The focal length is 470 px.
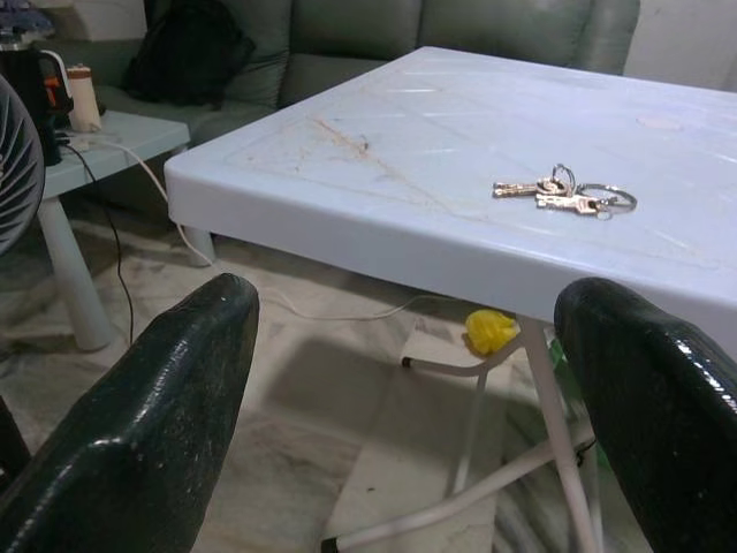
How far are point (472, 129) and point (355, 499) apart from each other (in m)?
0.72

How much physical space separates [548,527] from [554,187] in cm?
78.2

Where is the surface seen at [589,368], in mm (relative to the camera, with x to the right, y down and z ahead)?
(42, 19, 89)

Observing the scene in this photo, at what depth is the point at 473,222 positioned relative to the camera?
283mm

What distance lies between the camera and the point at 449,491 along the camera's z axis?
908 mm

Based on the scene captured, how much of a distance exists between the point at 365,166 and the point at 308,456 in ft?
2.52

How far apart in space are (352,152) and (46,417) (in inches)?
38.95

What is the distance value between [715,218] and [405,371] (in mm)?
920

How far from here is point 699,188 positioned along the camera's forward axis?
0.36 m

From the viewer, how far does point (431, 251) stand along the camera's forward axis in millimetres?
275

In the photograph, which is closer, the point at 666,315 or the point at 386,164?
the point at 666,315

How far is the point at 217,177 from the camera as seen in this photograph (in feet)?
1.03

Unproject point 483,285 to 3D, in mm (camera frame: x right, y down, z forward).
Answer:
(68, 9, 271)

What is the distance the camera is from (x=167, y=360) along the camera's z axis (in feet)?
0.21

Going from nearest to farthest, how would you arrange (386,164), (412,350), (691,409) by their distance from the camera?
(691,409) < (386,164) < (412,350)

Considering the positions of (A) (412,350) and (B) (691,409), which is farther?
(A) (412,350)

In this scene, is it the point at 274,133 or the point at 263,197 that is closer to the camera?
the point at 263,197

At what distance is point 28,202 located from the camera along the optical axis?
1.605ft

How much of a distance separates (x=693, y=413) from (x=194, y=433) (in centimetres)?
6.8

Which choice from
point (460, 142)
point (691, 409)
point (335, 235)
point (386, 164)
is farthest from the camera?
point (460, 142)

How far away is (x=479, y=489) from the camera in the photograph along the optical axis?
705 millimetres

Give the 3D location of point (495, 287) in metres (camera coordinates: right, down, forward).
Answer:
(0.074, 0.010, 0.269)

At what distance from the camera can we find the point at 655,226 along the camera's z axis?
0.971 feet
